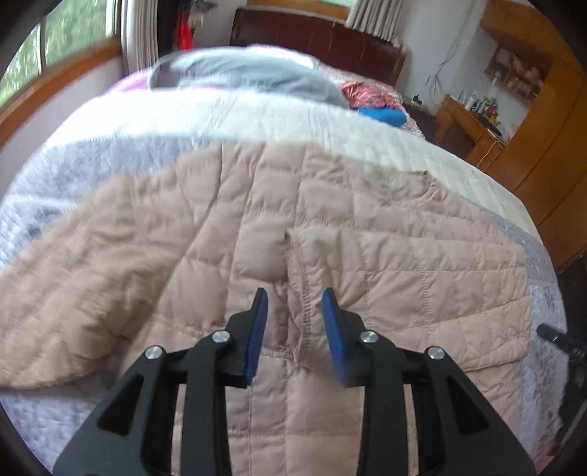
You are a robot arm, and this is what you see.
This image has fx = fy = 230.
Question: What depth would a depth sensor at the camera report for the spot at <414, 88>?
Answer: 1937 mm

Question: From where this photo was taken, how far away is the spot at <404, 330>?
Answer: 168 mm

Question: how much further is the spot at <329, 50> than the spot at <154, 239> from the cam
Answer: 1498 mm

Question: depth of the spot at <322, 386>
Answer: 135 mm

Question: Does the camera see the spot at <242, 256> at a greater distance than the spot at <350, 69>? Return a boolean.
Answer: false

